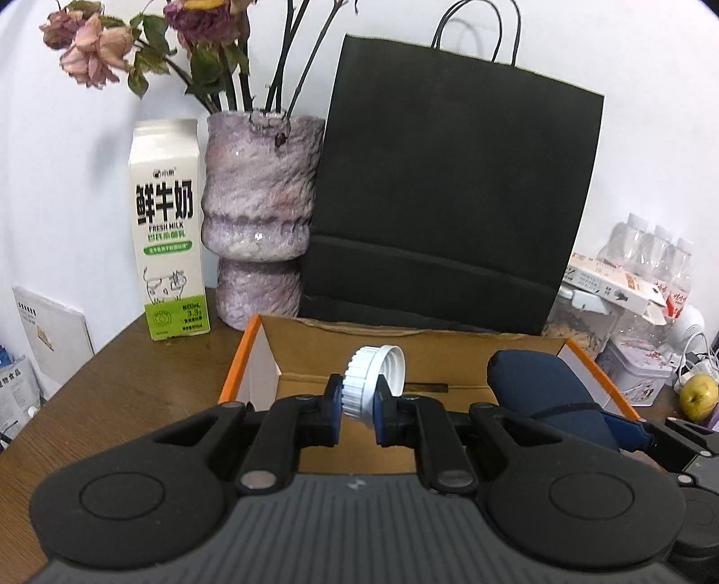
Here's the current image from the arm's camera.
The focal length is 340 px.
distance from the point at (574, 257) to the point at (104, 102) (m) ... 0.734
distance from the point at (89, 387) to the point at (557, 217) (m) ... 0.473
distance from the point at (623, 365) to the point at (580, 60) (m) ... 0.388
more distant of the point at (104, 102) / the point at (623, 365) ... point at (104, 102)
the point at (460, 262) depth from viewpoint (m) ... 0.302
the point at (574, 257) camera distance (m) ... 0.332
